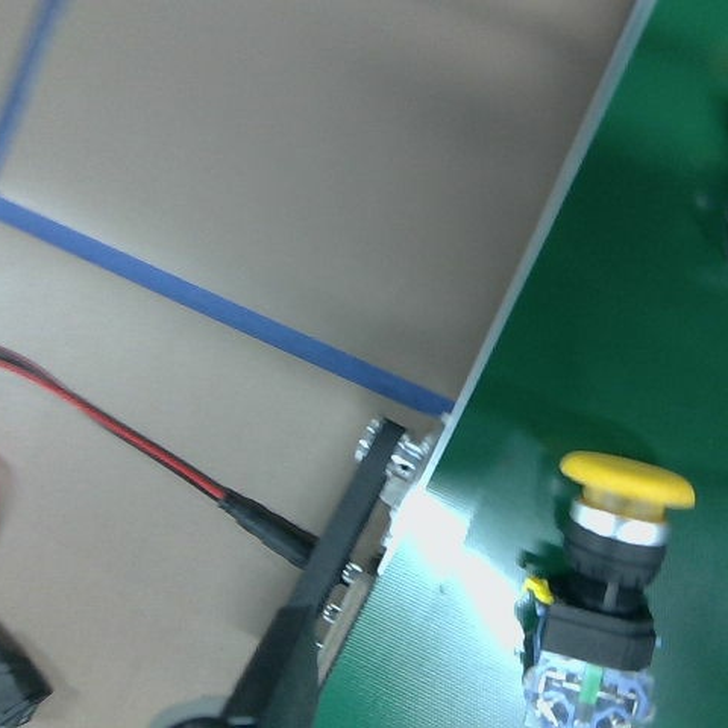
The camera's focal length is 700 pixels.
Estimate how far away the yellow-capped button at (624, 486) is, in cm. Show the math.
Real span ~ 4.1 cm
Edges: (562, 471), (693, 504)
Apparent span = sqrt((693 - 562)**2 + (504 - 471)**2) = 135 px
Depth = focal length * real span / apparent span = 700 * 4.1 / 135 = 21.3 cm
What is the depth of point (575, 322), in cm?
22.4
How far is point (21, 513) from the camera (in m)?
0.31
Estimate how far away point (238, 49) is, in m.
0.30
